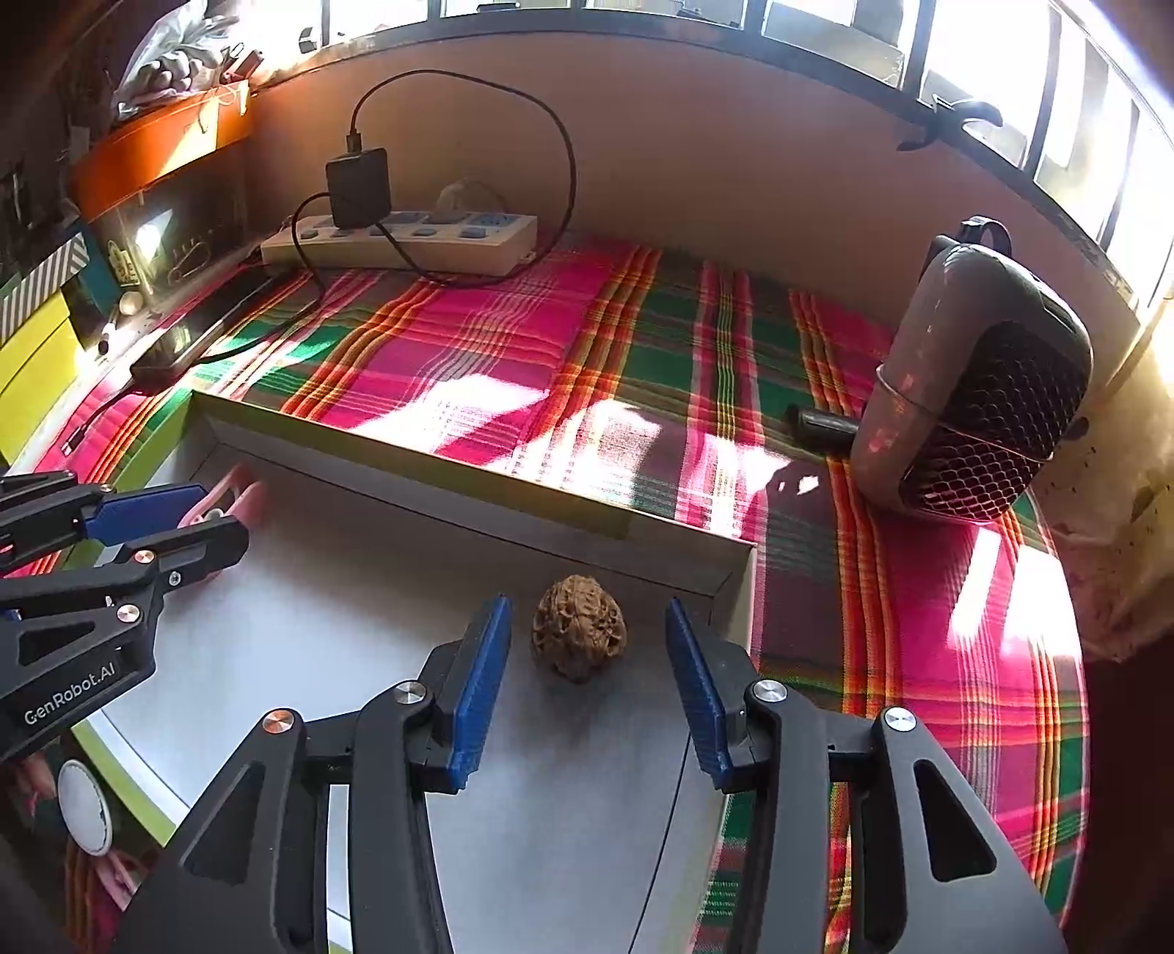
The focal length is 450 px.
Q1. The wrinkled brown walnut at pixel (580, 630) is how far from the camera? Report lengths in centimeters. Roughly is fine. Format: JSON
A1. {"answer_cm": 11}

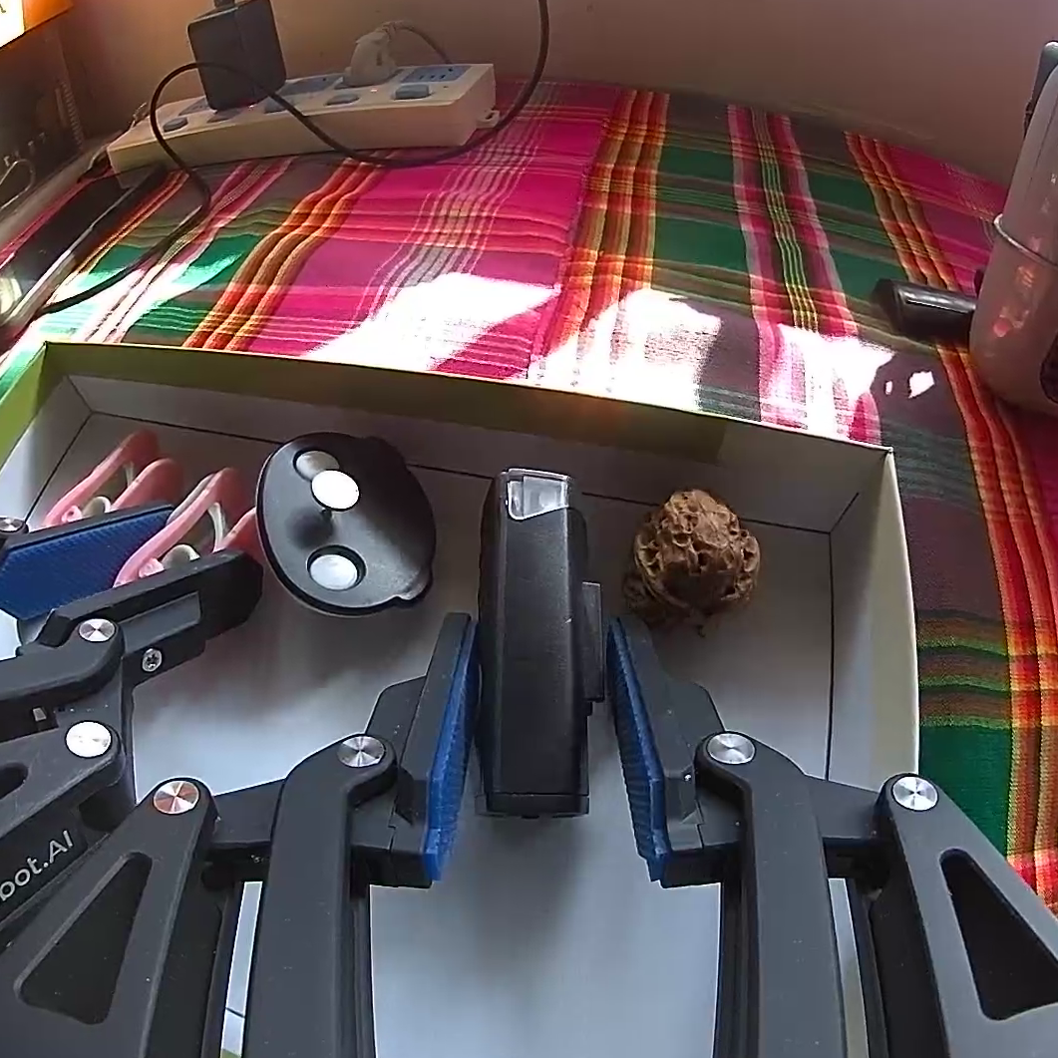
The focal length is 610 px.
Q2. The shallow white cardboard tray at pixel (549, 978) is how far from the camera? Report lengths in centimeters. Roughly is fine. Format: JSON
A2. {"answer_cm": 9}

